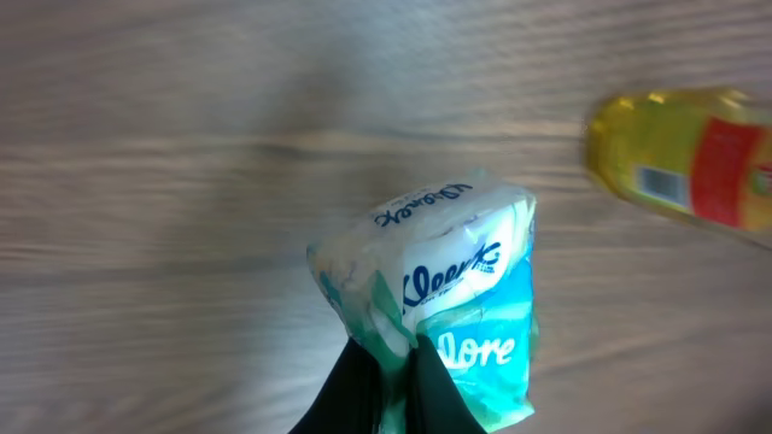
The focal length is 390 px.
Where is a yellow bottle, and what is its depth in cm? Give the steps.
Position in the image: (679, 142)
Edges: (679, 91), (679, 215)
Size in pixels = 215 - 91 = 124 px
True size ≈ 6.0 cm
Distance = focal length · true size / size in pixels = 390 · 6.0 / 124 = 18.9 cm
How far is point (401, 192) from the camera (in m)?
0.236
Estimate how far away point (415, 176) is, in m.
0.234
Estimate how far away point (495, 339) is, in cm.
9.8
